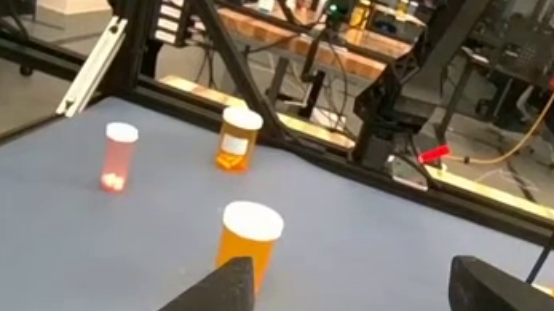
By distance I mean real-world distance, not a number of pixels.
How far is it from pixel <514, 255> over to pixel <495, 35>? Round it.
about 311 cm
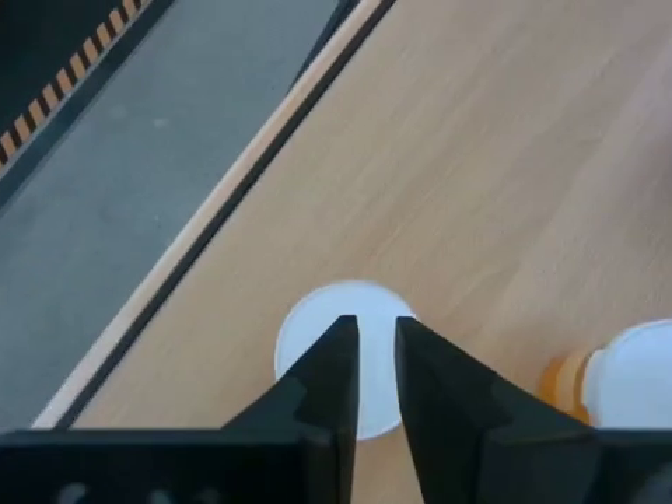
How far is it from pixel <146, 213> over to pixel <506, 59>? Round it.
about 115 cm
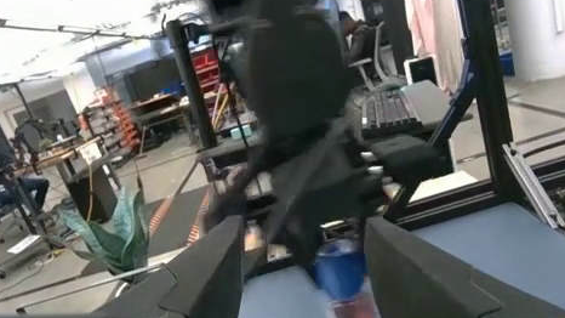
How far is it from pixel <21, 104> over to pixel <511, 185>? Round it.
about 537 cm
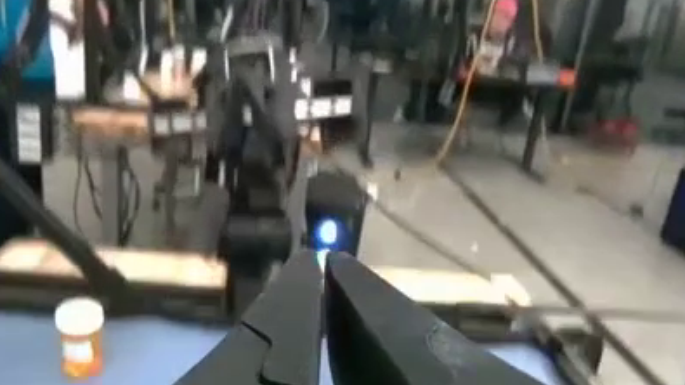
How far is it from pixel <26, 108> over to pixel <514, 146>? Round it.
about 360 cm
